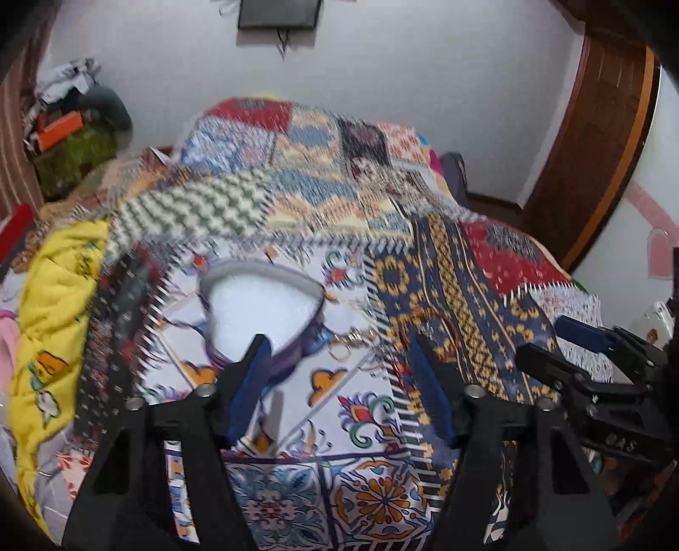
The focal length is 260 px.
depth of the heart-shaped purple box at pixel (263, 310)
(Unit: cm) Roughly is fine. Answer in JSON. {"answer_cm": 19}
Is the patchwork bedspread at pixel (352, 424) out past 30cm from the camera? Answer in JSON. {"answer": false}
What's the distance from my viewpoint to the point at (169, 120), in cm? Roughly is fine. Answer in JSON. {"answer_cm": 108}
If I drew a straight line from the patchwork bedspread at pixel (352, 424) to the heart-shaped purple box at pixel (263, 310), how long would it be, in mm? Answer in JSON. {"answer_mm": 104}
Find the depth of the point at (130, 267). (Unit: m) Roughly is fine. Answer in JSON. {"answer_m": 0.21}
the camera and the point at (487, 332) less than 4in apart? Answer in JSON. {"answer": false}
